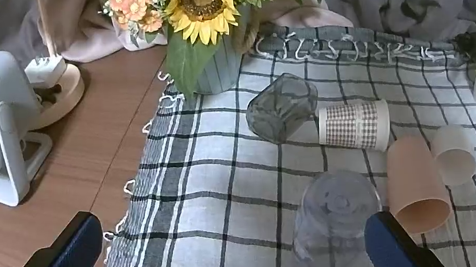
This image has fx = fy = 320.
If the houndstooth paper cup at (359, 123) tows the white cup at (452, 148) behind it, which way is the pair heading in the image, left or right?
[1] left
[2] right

1

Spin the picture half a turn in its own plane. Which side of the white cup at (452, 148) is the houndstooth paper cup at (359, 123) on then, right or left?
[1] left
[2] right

2

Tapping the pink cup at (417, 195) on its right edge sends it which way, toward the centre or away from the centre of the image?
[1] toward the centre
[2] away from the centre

1

